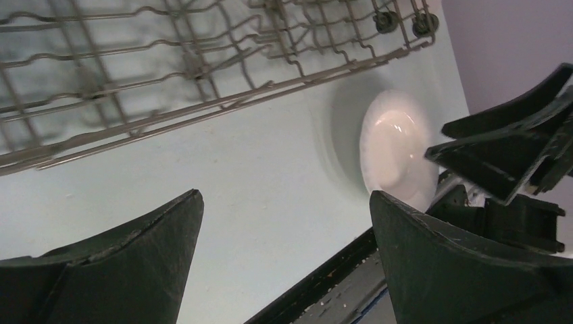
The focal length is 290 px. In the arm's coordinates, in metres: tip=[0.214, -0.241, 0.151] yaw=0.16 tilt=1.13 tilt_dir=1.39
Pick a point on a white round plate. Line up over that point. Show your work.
White round plate: pixel (396, 135)
Going straight down, the gripper lands at: (195, 199)
Error right in the image ≈ 0.301 m
Error up in the image ≈ 0.098 m
Image right, in the arm's axes = (cos(yaw), sin(yaw)) = (cos(0.16), sin(0.16)) = (0.987, 0.159)
Image up, in the arm's axes = (-sin(yaw), cos(yaw)) = (-0.159, 0.987)
Move = error right * image right + error up * image up = 0.301 * (0.987, 0.159) + 0.098 * (-0.159, 0.987) = (0.282, 0.145) m
Goal = tip + move = (0.214, -0.241) + (0.282, 0.145) = (0.496, -0.096) m
Length of the move = sqrt(0.282^2 + 0.145^2) = 0.317 m
Lined up already (within 0.02 m)? 0.317 >= 0.02, so no
